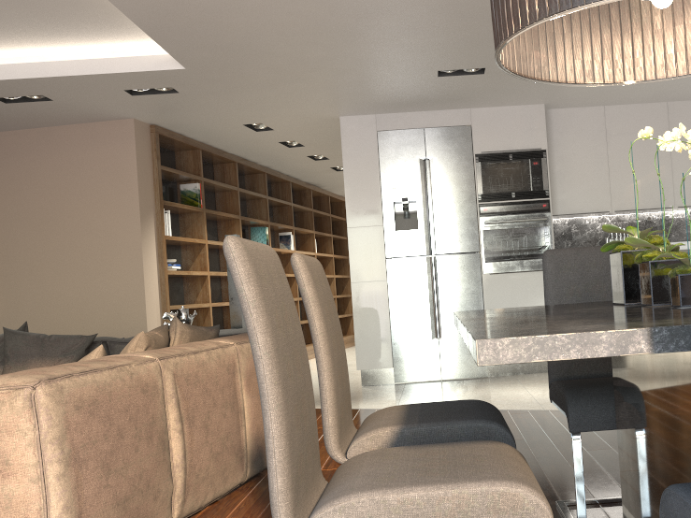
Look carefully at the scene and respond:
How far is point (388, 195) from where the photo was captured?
301 inches

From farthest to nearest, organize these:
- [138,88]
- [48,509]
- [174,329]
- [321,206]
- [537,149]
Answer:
[321,206]
[537,149]
[138,88]
[174,329]
[48,509]

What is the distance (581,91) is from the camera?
7.06 metres

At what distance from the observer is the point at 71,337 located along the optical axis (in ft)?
15.7

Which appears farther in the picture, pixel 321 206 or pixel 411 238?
pixel 321 206

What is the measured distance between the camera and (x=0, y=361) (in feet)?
15.8

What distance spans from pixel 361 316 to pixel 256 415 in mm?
3742

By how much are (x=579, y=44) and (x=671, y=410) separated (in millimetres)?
912

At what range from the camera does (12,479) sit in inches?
98.9

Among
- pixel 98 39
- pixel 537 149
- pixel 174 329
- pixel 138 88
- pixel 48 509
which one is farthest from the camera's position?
pixel 537 149

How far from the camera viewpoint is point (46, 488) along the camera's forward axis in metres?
2.52

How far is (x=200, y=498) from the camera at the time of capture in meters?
3.36

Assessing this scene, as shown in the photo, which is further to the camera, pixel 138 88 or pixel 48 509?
pixel 138 88

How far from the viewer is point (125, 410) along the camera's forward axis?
289cm

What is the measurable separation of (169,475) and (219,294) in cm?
640

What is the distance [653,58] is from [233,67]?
425 centimetres

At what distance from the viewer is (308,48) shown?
558 centimetres

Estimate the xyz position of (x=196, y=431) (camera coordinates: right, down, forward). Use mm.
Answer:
(-577, 679, 3328)

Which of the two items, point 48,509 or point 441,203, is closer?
point 48,509

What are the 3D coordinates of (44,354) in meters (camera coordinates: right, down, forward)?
(-1.61, 0.52, 4.70)

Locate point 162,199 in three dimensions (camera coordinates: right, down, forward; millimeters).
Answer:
(-1629, -532, 7730)

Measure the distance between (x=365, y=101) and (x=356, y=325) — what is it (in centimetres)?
203

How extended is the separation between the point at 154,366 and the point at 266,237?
23.6ft
